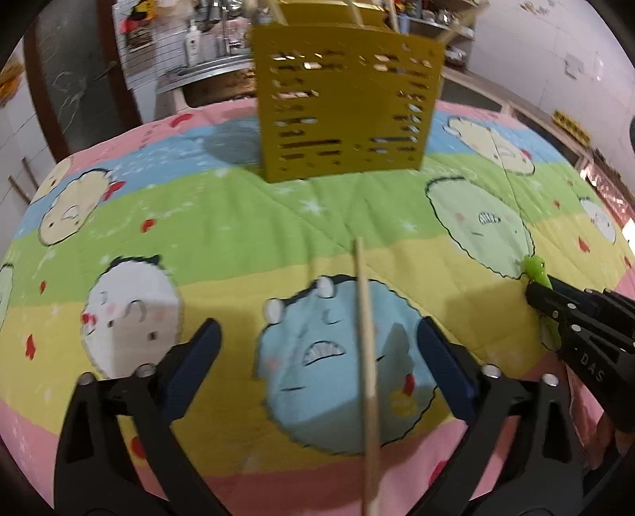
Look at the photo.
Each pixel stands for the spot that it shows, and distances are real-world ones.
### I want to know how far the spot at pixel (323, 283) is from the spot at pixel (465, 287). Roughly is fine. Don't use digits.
nine centimetres

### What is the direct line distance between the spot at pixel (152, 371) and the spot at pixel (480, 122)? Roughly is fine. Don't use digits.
forty-nine centimetres

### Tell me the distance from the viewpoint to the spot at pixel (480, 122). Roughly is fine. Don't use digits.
thirty-one centimetres

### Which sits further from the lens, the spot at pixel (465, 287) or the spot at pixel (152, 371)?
the spot at pixel (465, 287)

